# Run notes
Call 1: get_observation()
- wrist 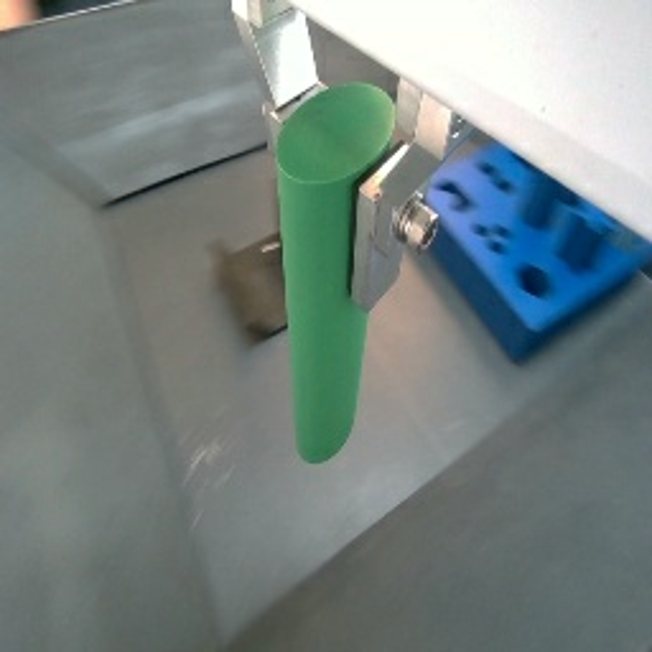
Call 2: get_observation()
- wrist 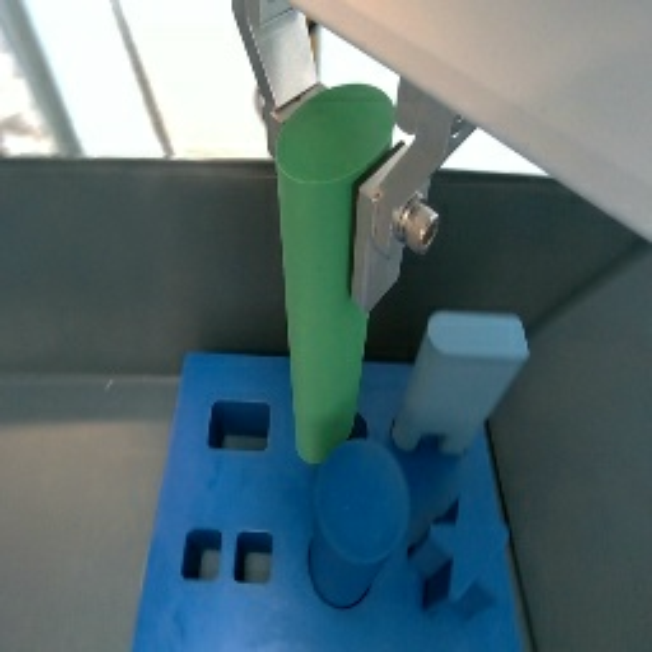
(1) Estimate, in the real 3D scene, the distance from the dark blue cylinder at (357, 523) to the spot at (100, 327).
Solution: Estimated: 26.5 centimeters.
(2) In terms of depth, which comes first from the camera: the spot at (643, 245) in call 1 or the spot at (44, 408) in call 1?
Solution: The spot at (44, 408) in call 1 is nearer.
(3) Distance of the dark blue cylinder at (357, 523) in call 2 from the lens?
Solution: Maybe 16.6 centimeters.
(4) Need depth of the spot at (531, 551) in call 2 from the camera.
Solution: 29.3 centimeters or so.
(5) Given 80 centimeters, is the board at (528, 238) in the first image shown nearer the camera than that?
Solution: Yes.
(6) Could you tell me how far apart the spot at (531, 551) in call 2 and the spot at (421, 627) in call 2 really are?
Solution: Somewhere around 11.1 centimeters.
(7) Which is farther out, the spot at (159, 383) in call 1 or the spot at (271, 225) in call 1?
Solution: The spot at (271, 225) in call 1 is farther.
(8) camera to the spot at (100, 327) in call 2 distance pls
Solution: 33.0 centimeters, roughly.
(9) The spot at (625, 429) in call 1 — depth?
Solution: Looks like 33.3 centimeters.
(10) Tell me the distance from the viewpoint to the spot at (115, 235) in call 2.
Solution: The camera is 29.0 centimeters from the spot at (115, 235) in call 2.
